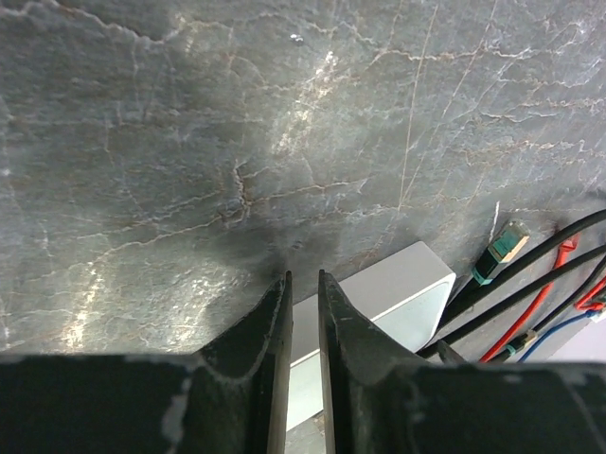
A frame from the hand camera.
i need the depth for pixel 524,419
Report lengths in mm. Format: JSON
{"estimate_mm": 30}

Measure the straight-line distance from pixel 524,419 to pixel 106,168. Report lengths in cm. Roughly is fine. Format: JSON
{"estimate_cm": 9}

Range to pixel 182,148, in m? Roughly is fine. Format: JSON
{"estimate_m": 0.10}

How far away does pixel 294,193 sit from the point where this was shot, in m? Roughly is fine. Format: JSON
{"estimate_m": 0.13}

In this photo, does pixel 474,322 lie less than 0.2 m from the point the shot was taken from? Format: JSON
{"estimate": false}

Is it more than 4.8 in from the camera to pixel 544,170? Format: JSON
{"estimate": true}

